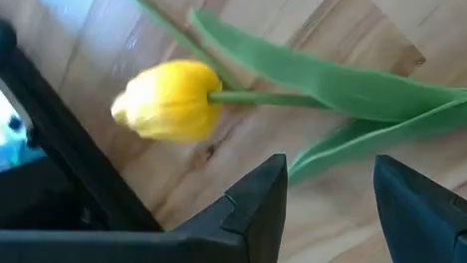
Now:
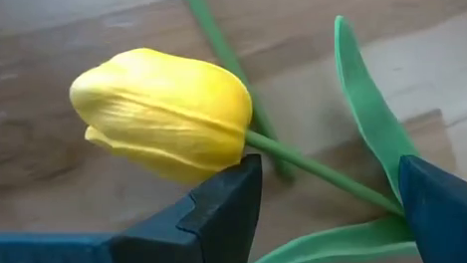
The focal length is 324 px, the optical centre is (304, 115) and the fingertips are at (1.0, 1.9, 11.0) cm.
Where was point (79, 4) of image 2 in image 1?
[114, 43]
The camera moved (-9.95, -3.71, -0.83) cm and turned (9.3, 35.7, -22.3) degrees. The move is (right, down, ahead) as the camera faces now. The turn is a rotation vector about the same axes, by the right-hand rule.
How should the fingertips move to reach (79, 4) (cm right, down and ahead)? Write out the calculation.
Match in image 1: (114, 43)
Lens distortion: small
Corrected for the turn = (114, 43) rotated by (-9.3, -35.7, 22.3) degrees = (-267, -126)
Shift in x = -267 - 79 = -346 px
Pixels from centre = -267 - 304 = -571 px
Depth = (focal length · move right - pixels from centre · move ahead) / shift = (324 · (-9.95) - (-571) · (-0.83)) / (-346) = (-3223.8 - 473.93) / (-346) = -3697.73 / (-346) = 10.7 cm
Right of the camera ≈ -7.6 cm
Down from the camera ≈ -3.7 cm
Offset = (right, down, depth) - fingertips = (-7.6, -3.7, 10.7) - (1.0, 1.9, 11.0) = (-8.6, -5.6, -0.3) cm
Would the fingertips close on that exact spot? no
